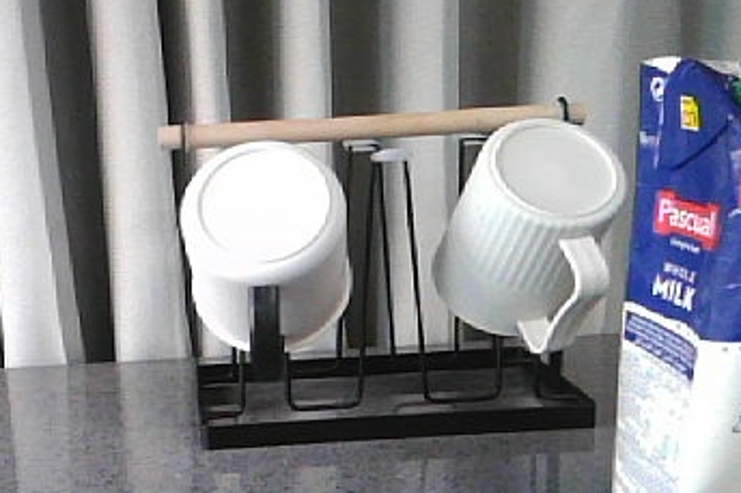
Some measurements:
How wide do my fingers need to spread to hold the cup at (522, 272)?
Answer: About 0.083 m across.
